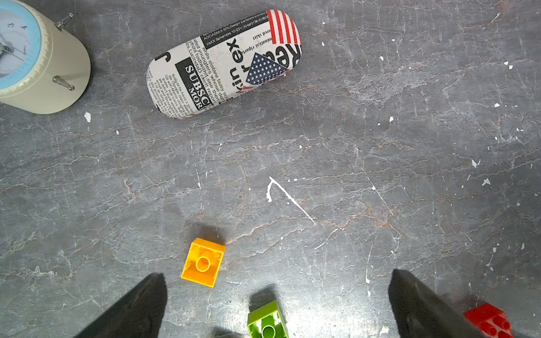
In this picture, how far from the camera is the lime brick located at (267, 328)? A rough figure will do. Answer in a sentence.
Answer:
The z-distance from the camera to the lime brick located at (267, 328) is 23cm.
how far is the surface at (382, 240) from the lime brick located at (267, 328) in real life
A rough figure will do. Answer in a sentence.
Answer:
distance from the lime brick located at (267, 328) to the surface at (382, 240) is roughly 15cm
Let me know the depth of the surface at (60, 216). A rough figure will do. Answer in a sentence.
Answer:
Judging by eye, the surface at (60, 216) is 24cm from the camera.
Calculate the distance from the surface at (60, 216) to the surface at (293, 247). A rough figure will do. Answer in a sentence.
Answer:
The distance of the surface at (60, 216) from the surface at (293, 247) is about 24cm.
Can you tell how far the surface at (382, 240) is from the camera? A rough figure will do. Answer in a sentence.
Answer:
From the viewpoint of this photo, the surface at (382, 240) is 26cm away.
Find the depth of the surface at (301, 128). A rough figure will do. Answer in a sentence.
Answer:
From the viewpoint of this photo, the surface at (301, 128) is 26cm away.
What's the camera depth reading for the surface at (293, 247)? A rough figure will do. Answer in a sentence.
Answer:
In camera coordinates, the surface at (293, 247) has a depth of 25cm.
